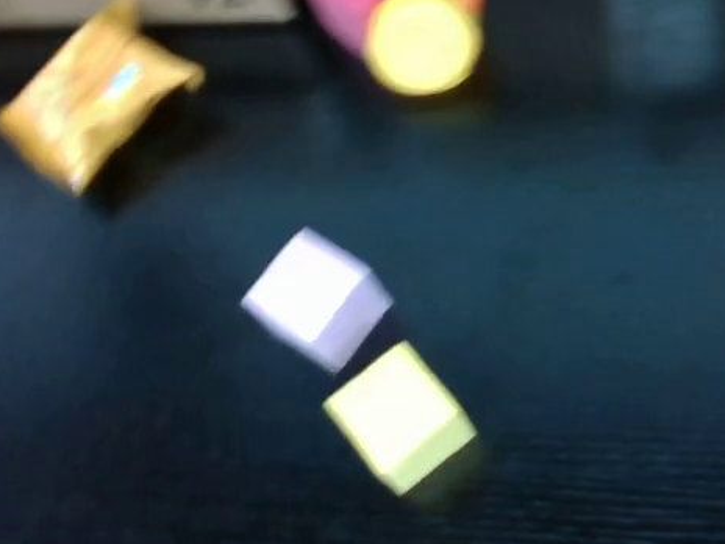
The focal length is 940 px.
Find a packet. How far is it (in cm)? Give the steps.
Position in the image: (105, 82)
Opposite edges: (56, 54), (133, 134)
Span in the image = √((133 − 56)² + (134 − 54)²) = 111 px
Real span ≈ 5.3 cm
Distance from the camera = focal length × real span ÷ span in the image = 940 × 5.3 ÷ 111 = 44.9 cm
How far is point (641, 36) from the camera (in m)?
0.431
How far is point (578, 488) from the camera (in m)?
0.345
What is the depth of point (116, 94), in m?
0.433
